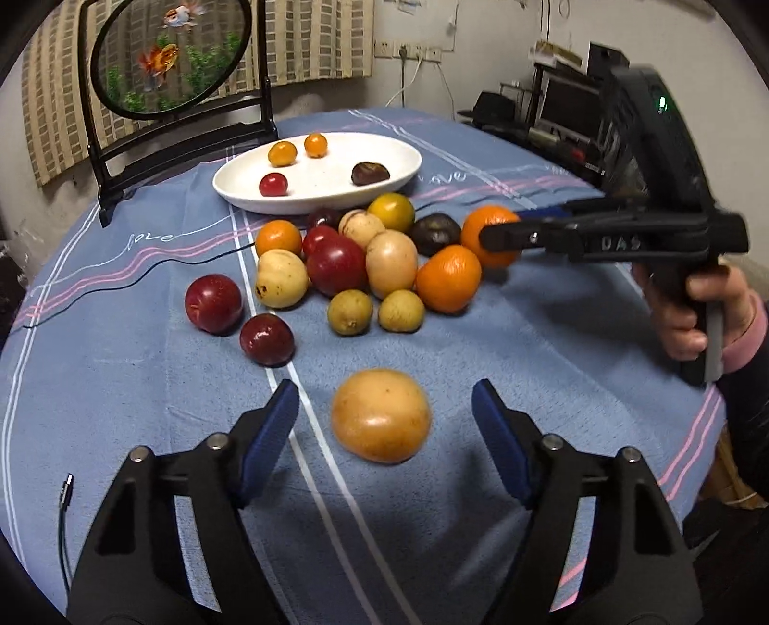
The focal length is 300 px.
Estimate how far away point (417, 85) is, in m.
1.076
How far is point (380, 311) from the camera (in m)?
0.177
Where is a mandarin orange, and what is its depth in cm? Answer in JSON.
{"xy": [474, 231], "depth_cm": 18.8}
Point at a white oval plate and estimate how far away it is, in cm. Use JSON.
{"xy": [337, 197], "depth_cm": 24.1}
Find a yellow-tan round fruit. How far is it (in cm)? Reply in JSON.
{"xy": [381, 422], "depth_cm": 11.1}
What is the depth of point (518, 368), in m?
0.158
